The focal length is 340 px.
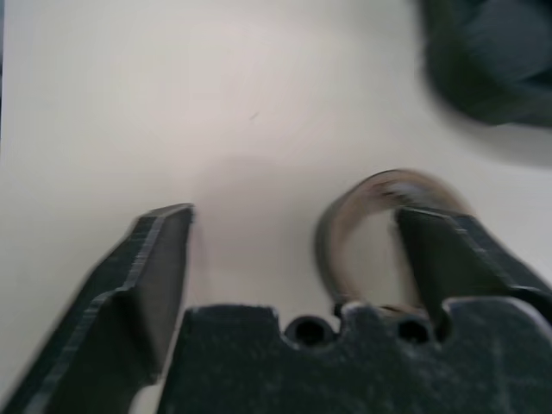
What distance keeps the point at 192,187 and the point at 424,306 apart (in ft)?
0.262

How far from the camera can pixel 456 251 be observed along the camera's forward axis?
7.5cm

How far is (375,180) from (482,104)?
54 millimetres

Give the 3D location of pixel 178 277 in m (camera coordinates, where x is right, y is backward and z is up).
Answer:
(-0.025, -0.094, -0.020)

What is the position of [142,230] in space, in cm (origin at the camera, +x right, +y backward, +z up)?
(-2.9, -7.9, -0.6)

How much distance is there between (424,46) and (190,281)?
0.433 ft

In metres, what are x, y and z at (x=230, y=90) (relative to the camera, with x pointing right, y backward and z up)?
(-0.015, -0.127, 0.042)

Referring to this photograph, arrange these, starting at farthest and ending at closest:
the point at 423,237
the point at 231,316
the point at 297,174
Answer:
the point at 297,174 → the point at 423,237 → the point at 231,316

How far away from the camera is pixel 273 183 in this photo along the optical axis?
11.9 centimetres

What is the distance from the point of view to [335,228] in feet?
0.359

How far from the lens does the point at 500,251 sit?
0.223ft

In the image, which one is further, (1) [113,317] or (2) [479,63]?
(2) [479,63]

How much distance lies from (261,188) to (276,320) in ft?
0.215

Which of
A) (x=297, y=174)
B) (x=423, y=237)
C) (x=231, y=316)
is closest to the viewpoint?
(x=231, y=316)

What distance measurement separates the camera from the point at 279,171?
0.121 meters

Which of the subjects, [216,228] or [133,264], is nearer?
[133,264]

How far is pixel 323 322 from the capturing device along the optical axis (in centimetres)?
6.1

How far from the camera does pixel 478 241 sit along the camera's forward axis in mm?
70

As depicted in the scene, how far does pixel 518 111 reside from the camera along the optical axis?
0.121 m

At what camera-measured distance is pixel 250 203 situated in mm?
117

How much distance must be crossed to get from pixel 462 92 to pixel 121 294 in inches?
5.22

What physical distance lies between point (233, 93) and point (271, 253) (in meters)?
0.061

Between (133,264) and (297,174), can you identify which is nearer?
(133,264)
